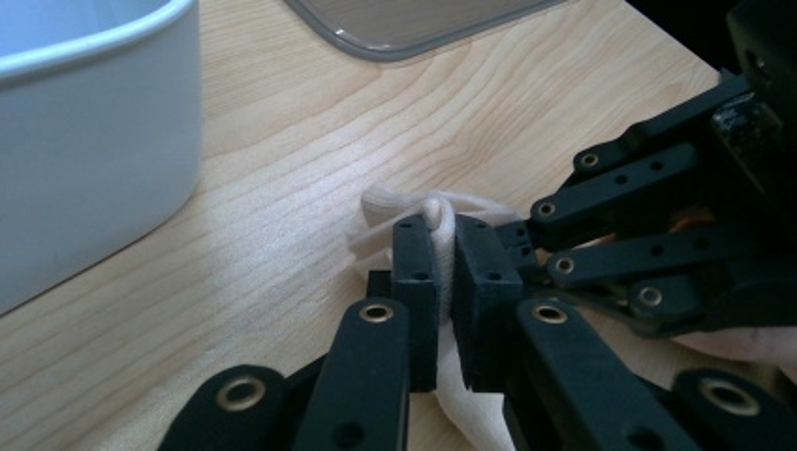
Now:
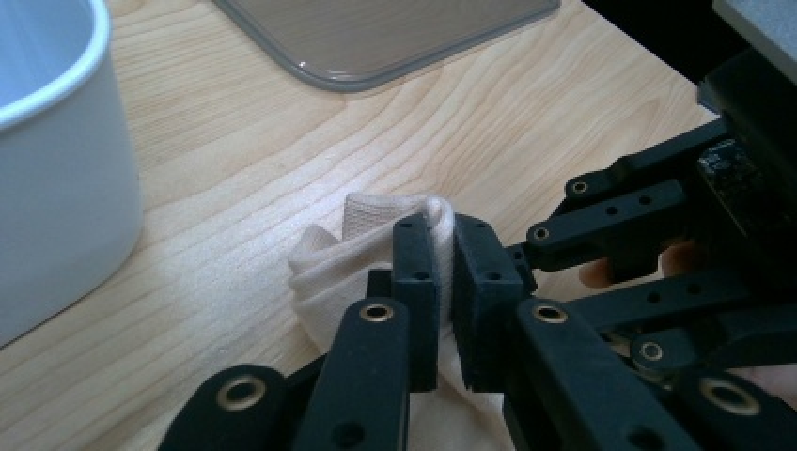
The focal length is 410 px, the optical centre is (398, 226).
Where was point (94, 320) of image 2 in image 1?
[158, 255]
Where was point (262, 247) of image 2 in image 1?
[307, 199]
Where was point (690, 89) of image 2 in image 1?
[712, 75]
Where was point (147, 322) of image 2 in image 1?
[205, 259]
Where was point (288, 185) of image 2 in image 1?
[329, 144]
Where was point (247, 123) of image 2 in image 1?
[289, 85]
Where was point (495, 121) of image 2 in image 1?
[522, 96]
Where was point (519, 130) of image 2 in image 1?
[546, 105]
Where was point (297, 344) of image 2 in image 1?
[342, 288]
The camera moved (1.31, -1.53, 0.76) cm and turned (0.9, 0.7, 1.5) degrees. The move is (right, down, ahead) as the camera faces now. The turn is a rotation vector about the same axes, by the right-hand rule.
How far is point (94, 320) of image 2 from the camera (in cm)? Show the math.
Same point in image 1: (158, 255)
Lens distortion: small
Corrected for the turn = (158, 255) rotated by (-0.9, -0.7, -1.5) degrees = (152, 268)
Disparity in x = 152 - 94 = 58 px
Pixels from centre = 152 - 398 = -246 px
Depth = (focal length * move right - pixels from centre * move ahead) / disparity = (410 * 1.31 - (-246) * 0.76) / 58 = (537.1 - (-186.96)) / 58 = 724.06 / 58 = 12.5 cm
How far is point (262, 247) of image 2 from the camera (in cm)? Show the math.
Same point in image 1: (307, 199)
Lens distortion: small
Corrected for the turn = (307, 199) rotated by (-0.9, -0.7, -1.5) degrees = (301, 208)
Disparity in x = 301 - 262 = 39 px
Pixels from centre = 301 - 398 = -97 px
Depth = (focal length * move right - pixels from centre * move ahead) / disparity = (410 * 1.31 - (-97) * 0.76) / 39 = (537.1 - (-73.72)) / 39 = 610.82 / 39 = 15.7 cm
